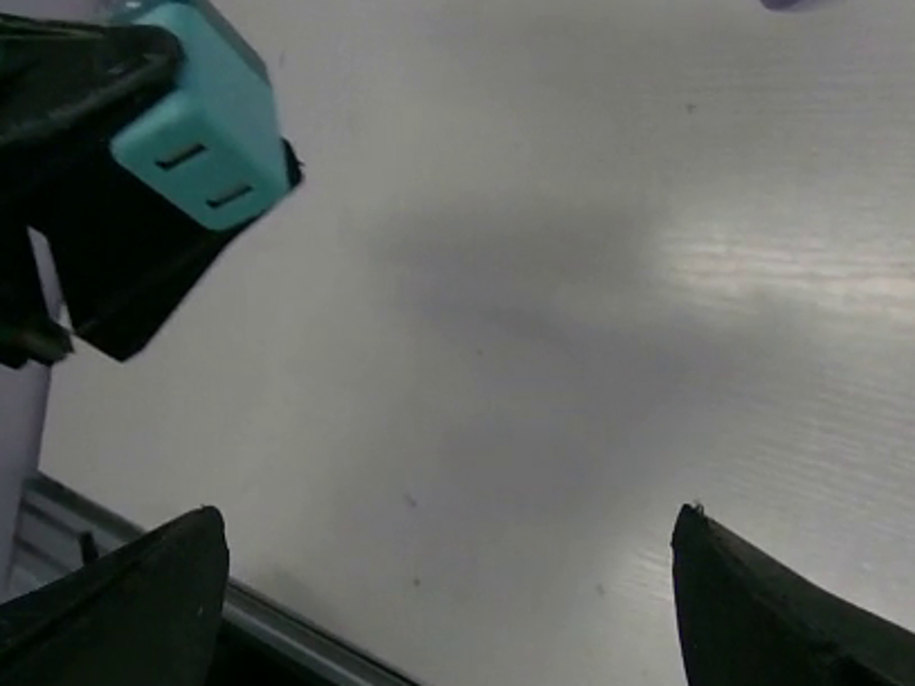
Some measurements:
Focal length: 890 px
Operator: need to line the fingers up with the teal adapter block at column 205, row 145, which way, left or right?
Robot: Left
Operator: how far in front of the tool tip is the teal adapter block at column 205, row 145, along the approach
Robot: 9.6cm
